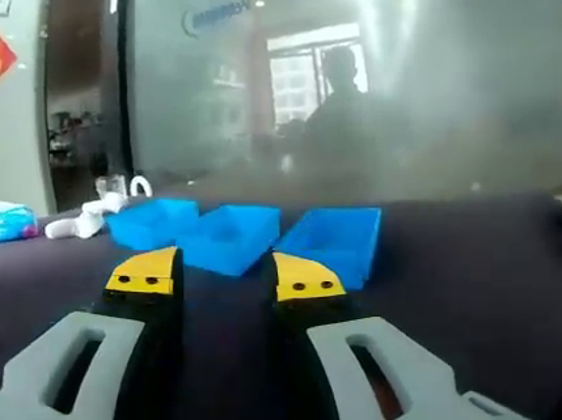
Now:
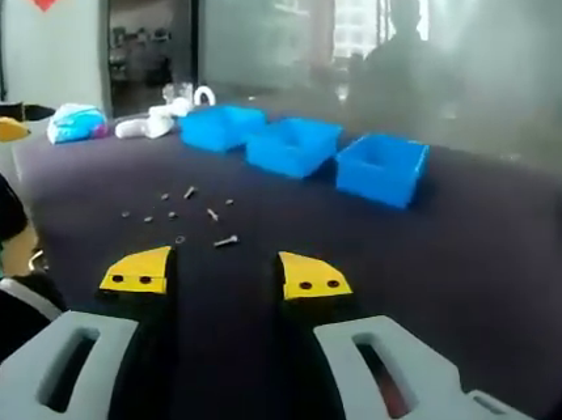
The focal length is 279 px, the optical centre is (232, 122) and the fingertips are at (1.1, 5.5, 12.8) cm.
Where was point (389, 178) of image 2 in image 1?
[342, 258]
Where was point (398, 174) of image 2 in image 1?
[351, 252]
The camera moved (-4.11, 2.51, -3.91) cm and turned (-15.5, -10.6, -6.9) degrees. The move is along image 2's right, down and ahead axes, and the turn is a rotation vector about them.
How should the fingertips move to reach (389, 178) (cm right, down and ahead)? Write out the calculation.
In image 1: (342, 258)
Lens distortion: too large to triangulate
Estimated depth ≈ 31.3 cm
Right of the camera ≈ 20.2 cm
Down from the camera ≈ 7.2 cm
Offset = (right, down, depth) - fingertips = (20.2, 7.2, 31.3) - (1.1, 5.5, 12.8) = (19.1, 1.7, 18.5) cm
Would the fingertips close on that exact spot? no
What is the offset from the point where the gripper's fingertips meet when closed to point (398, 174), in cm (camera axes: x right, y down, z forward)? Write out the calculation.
In image 1: (351, 252)
Lens distortion: too large to triangulate
Estimated depth ≈ 30.4 cm
Right of the camera ≈ 21.1 cm
Down from the camera ≈ 6.6 cm
Offset = (right, down, depth) - fingertips = (21.1, 6.6, 30.4) - (1.1, 5.5, 12.8) = (20.0, 1.1, 17.6) cm
Would the fingertips close on that exact spot? no
